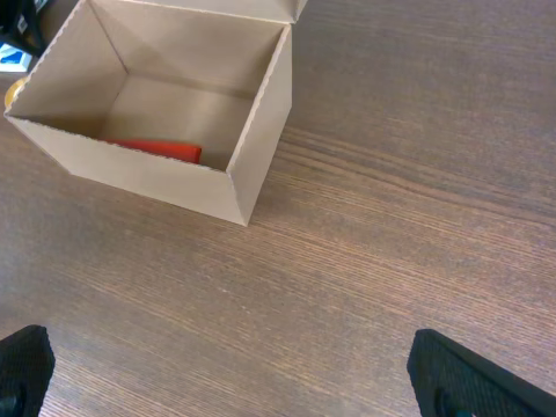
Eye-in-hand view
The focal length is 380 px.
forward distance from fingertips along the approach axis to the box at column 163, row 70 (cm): 35.4
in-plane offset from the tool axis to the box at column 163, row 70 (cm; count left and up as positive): (7.5, 3.8)
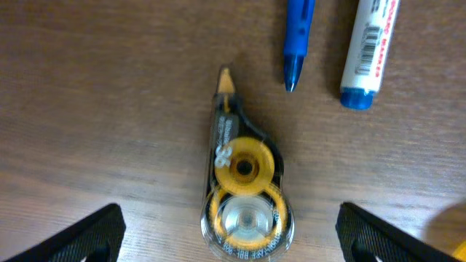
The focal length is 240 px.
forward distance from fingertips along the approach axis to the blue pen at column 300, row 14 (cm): 4.9
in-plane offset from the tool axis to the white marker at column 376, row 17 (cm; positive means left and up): (-6.1, 7.2)
